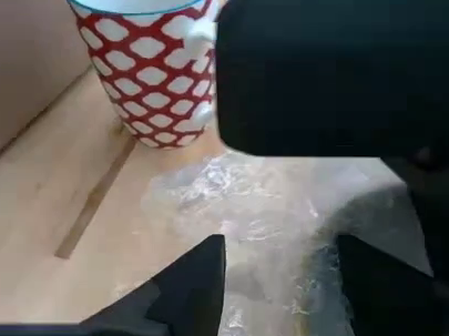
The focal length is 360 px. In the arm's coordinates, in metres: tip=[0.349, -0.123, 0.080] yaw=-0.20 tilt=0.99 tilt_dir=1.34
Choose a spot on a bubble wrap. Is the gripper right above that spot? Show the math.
Bubble wrap: pixel (274, 253)
Where the gripper would land: (283, 252)
Error right in the image ~ 0.008 m (measured parallel to the ground, though from here the point appears left of the landing spot)
Error up in the image ~ 0.043 m
Image right, in the arm's axes = (cos(yaw), sin(yaw)) = (cos(-0.20), sin(-0.20)) = (0.980, -0.199)
Image up, in the arm's axes = (-sin(yaw), cos(yaw)) = (0.199, 0.980)
Move = error right * image right + error up * image up = 0.008 * (0.980, -0.199) + 0.043 * (0.199, 0.980) = (0.016, 0.041) m
Goal = tip + move = (0.349, -0.123) + (0.016, 0.041) = (0.365, -0.082) m
Distance to move = sqrt(0.016**2 + 0.041**2) = 0.044 m
Lined up (within 0.02 m)? 0.044 >= 0.02, so no
